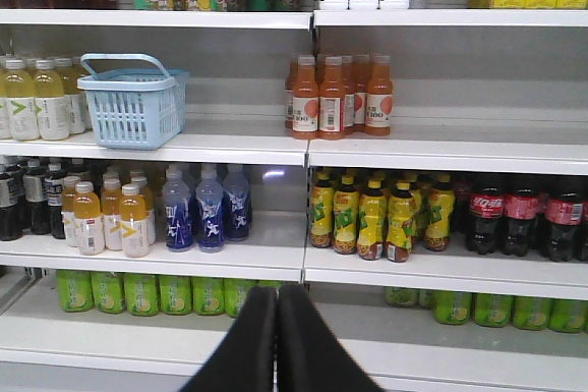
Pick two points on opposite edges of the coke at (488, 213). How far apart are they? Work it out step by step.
Actual size ≈ 6.7 cm
Endpoints: (470, 211), (502, 215)
Size in the image = sqrt((502 - 470)^2 + (215 - 211)^2) = 32 px
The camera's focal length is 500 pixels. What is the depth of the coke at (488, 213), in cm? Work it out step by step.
Depth = focal length * actual size / size in the image = 500 * 6.7 / 32 = 104.7 cm
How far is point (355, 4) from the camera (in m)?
1.099
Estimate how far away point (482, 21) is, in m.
0.977
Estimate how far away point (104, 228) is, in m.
1.306
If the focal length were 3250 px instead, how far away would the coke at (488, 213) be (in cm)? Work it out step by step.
Depth = focal length * actual size / size in the image = 3250 * 6.7 / 32 = 680.5 cm
